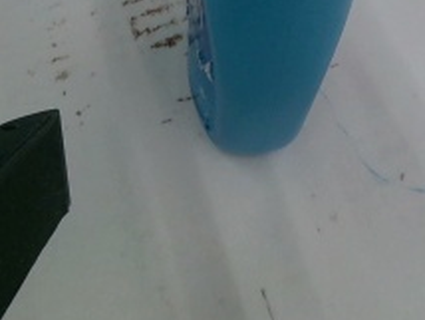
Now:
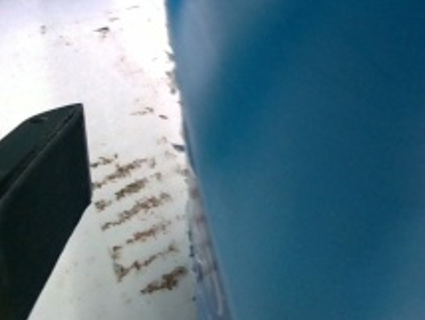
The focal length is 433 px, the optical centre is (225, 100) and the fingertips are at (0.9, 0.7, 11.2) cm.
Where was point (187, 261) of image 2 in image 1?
[183, 31]
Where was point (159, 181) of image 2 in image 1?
out of view
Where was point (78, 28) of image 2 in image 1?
out of view
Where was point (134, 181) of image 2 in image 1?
out of view
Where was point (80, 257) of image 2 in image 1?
[108, 22]
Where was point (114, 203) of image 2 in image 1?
out of view
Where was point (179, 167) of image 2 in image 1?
out of view
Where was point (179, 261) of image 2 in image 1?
[177, 30]
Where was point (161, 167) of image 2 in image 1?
out of view
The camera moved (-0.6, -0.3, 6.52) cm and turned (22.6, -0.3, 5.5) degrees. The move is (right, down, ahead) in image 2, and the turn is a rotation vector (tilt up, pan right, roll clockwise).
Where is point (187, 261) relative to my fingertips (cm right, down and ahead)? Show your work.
Match in image 1: (183, 31)
Lens distortion: small
Without the rotation = (183, 31) rotated by (-22.6, 0.3, -5.5) degrees = (186, 208)
Disparity in y = 208 − 261 = -53 px
Pixels from centre = 208 − 100 = 108 px
Depth = (focal length × move down − pixels from centre × move ahead) ÷ disparity = (433 × (-0.3) − 108 × 6.52) ÷ (-53) = (-129.9 − 704.16) ÷ (-53) = -834.06 ÷ (-53) = 15.7 cm
Right of the camera = (x − centre x) × depth ÷ focal length = (187 − 225) × 15.7 ÷ 433 = -1.4 cm
Down from the camera = (y − centre y) × depth ÷ focal length = (261 − 100) × 15.7 ÷ 433 = 5.8 cm
Offset = (right, down, depth) − fingertips = (-1.4, 5.8, 15.7) − (0.9, 0.7, 11.2) = (-2.3, 5.1, 4.5) cm
If I closed now, would that point be between the fingertips? no
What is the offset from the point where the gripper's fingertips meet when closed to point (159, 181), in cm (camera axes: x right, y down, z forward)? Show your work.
Match in image 1: out of view, so can't triangulate
Depth ≈ 18.5 cm
Right of the camera = (x − centre x) × depth ÷ focal length = (159 − 225) × 18.5 ÷ 433 = -2.8 cm
Down from the camera = (y − centre y) × depth ÷ focal length = (181 − 100) × 18.5 ÷ 433 = 3.5 cm
Offset = (right, down, depth) − fingertips = (-2.8, 3.5, 18.5) − (0.9, 0.7, 11.2) = (-3.7, 2.8, 7.3) cm
If I closed now, would that point be between the fingertips? no
